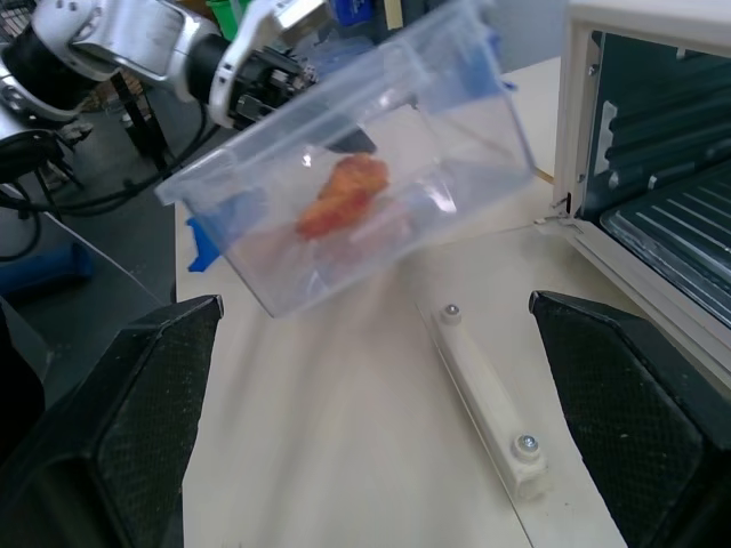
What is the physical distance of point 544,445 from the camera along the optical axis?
0.25 meters

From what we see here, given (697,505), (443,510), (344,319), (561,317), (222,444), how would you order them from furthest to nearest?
(344,319) → (222,444) → (443,510) → (561,317) → (697,505)

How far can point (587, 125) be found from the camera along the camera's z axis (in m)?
0.31

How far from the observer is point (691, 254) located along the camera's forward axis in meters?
0.30

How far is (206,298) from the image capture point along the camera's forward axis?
0.316ft

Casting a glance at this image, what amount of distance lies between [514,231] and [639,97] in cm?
13.9

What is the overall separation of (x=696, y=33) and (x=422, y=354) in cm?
23.1

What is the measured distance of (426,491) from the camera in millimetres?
247

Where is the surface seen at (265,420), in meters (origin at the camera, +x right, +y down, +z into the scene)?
(-0.063, 0.103, 0.307)

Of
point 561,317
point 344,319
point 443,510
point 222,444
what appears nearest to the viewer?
point 561,317

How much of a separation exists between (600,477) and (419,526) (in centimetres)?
18.7

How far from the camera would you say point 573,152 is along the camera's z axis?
326mm

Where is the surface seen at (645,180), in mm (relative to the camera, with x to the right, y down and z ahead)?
(223, -69, 349)

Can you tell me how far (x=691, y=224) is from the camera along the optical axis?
1.044ft

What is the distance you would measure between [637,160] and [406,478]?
0.929ft

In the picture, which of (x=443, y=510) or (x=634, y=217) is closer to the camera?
(x=443, y=510)

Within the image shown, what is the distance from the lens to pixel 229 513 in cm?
26.1

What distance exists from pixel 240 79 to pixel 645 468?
316mm

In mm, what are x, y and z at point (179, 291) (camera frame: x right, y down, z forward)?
(-173, 21, 439)

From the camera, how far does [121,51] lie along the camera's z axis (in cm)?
30.8

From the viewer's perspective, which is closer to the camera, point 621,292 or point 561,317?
point 561,317

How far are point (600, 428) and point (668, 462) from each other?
1.5cm

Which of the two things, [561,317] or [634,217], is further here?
[634,217]
